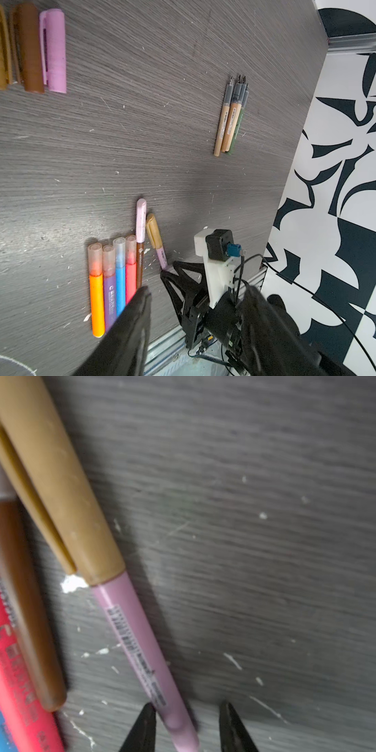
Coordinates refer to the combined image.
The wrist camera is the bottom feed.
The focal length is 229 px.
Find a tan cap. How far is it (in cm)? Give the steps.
Location: (46, 482)
Opposite edges: (15, 489), (77, 459)
Span in pixels = sqrt((77 - 15)^2 + (489 - 459)^2) = 69 px
True span: about 1.8 cm
Depth = focal length * true span / span in pixels = 229 * 1.8 / 69 = 6.0 cm
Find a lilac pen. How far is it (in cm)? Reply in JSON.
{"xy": [138, 652], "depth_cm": 7.9}
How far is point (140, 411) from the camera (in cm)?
6.1
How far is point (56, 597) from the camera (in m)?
0.09
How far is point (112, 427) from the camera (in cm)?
6.3
